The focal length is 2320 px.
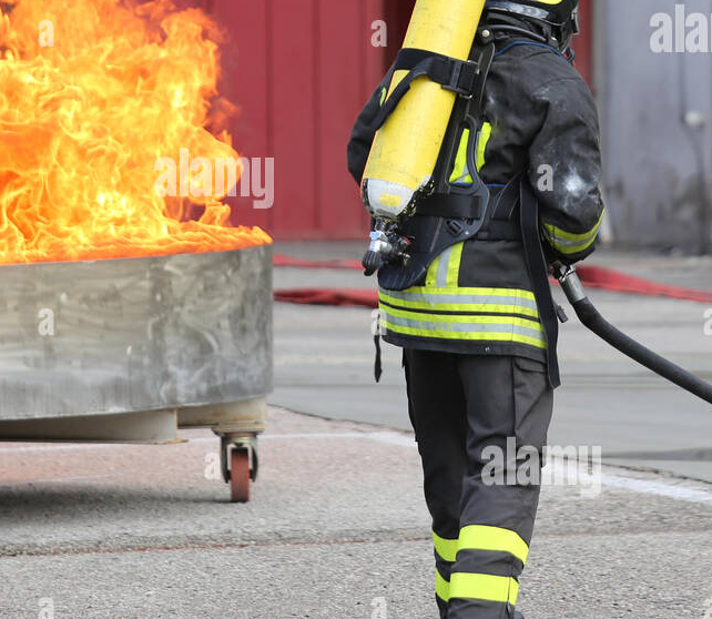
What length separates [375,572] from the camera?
6.92m

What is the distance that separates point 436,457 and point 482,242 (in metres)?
0.54

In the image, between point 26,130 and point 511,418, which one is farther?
point 26,130

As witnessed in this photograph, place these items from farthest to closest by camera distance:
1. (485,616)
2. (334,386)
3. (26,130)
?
1. (334,386)
2. (26,130)
3. (485,616)

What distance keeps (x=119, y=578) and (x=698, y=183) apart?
1399 centimetres

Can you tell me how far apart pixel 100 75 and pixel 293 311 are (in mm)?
7799

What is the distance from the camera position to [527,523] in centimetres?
553

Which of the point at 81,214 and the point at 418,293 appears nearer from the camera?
the point at 418,293

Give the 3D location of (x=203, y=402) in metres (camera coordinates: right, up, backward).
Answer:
(-0.52, -0.32, -7.97)

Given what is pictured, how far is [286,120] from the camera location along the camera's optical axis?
20.8 meters

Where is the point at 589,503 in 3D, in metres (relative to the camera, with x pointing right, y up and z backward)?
(0.81, -0.67, -8.15)

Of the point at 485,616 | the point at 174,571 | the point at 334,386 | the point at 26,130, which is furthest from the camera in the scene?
the point at 334,386

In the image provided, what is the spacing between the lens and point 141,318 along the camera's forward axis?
7.83 metres

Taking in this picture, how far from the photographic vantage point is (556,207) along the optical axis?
17.9ft

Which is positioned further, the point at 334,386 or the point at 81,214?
the point at 334,386

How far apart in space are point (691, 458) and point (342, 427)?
5.77 ft

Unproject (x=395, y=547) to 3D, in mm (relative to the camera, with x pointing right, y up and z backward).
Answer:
(123, -747, -7355)

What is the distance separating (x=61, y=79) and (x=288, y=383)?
157 inches

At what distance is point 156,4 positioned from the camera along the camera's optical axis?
901 centimetres

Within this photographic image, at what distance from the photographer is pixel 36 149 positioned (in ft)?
26.9

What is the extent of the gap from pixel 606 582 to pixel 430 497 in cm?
125

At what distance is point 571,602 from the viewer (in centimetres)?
645

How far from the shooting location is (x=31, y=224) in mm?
8291
